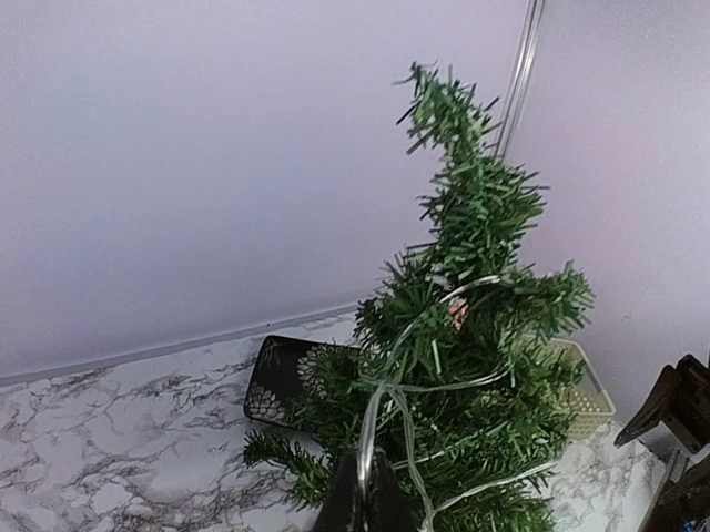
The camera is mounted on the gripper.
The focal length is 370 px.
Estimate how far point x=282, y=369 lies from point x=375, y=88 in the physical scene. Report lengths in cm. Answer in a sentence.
That's roughly 50.7 centimeters.
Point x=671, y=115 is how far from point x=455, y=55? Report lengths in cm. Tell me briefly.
About 45.3 centimeters apart.
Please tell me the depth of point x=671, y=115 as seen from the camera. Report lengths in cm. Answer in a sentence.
That's 50.5 centimeters.
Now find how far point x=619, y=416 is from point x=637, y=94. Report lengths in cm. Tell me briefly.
About 70.0 centimeters apart.
